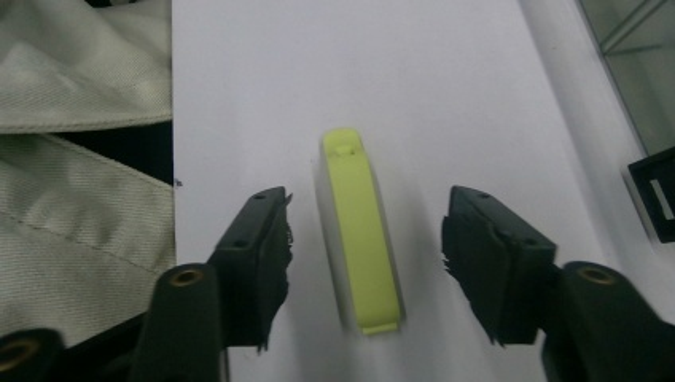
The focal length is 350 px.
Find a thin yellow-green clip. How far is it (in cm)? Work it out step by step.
Position in the image: (352, 185)
Edge pixels: (342, 129), (381, 331)
Apparent size = √((381 − 342)² + (331 − 129)²) = 206 px
Actual size ≈ 6.7 cm
Depth = focal length × actual size ÷ apparent size = 350 × 6.7 ÷ 206 = 11.4 cm
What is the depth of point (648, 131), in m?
0.11
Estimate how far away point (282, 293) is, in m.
0.09
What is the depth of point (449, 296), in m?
0.11
